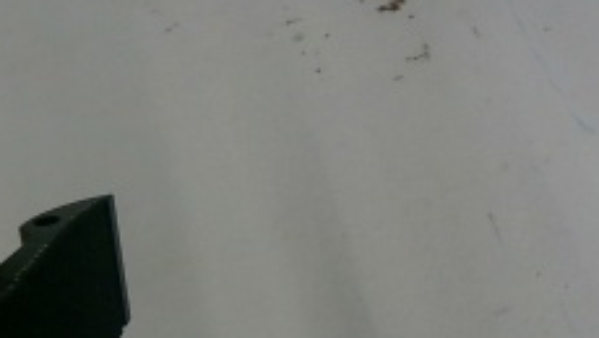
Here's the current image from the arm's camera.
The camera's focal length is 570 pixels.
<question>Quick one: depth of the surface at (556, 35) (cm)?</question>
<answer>Maybe 29.7 cm.</answer>
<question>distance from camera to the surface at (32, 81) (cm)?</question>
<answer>The depth is 29.5 cm.</answer>
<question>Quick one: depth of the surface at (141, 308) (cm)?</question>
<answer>Maybe 25.6 cm.</answer>
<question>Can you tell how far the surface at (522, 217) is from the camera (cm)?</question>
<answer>Somewhere near 26.5 cm.</answer>
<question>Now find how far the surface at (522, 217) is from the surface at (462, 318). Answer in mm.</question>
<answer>My estimate is 57 mm.</answer>
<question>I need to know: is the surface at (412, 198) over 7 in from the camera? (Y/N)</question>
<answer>Y</answer>
